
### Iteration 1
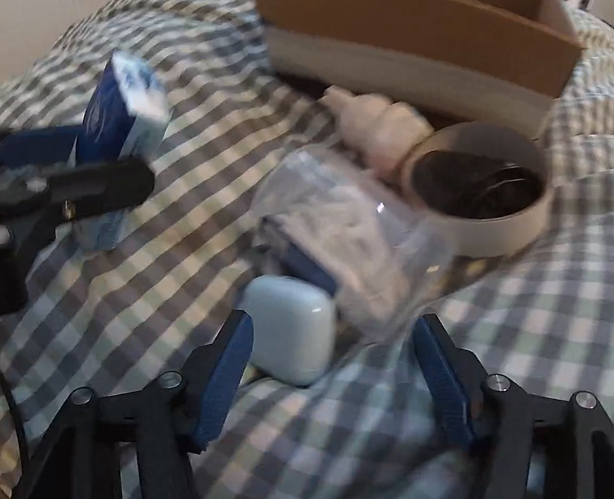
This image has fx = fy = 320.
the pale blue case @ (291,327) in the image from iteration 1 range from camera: 132 mm.
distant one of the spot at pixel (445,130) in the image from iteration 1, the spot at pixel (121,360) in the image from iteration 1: The spot at pixel (445,130) in the image from iteration 1.

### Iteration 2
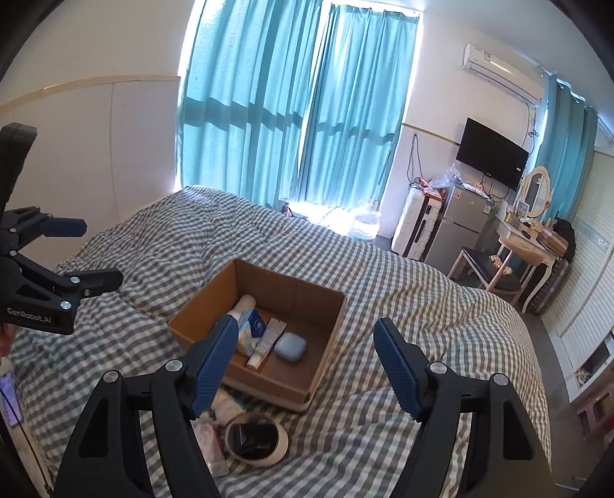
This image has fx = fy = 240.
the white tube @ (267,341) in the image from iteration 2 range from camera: 395 mm.

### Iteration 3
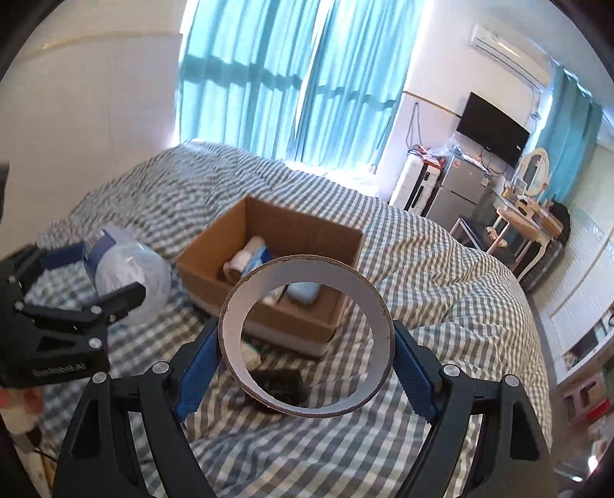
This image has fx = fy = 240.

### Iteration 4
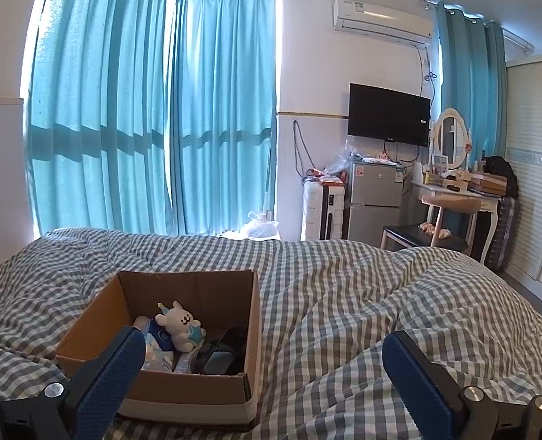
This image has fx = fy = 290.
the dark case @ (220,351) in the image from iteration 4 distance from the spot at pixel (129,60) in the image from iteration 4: 1869 mm.
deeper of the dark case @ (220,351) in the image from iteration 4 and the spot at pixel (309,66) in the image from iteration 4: The spot at pixel (309,66) in the image from iteration 4.
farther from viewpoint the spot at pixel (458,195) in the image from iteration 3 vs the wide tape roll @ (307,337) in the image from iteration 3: The spot at pixel (458,195) in the image from iteration 3.
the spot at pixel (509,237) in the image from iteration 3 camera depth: 1695 mm.
